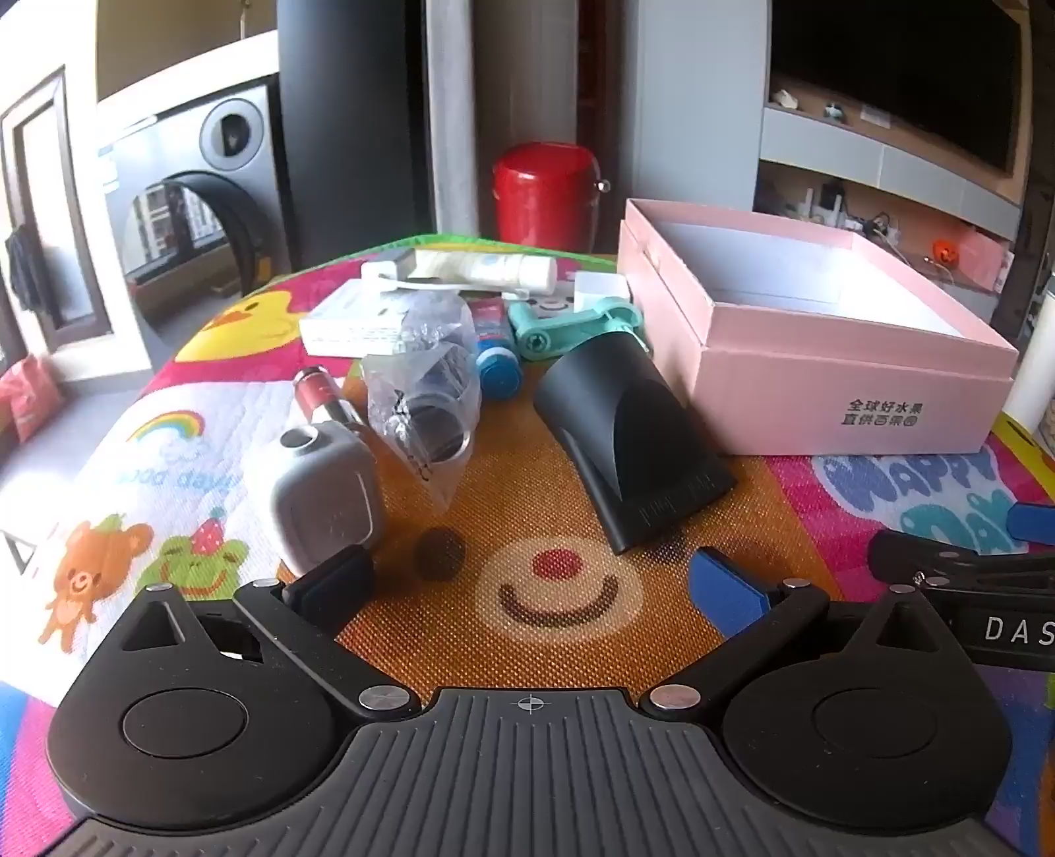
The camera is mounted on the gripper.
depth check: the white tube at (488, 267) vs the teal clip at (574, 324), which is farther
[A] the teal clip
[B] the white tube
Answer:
B
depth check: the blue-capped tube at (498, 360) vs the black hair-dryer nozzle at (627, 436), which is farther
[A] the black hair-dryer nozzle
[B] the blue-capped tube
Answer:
B
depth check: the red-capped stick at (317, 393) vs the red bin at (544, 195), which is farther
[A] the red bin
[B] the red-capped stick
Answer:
A
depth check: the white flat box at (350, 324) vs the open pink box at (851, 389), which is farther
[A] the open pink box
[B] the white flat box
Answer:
B
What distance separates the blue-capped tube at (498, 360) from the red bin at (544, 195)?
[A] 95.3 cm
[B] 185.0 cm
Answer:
A
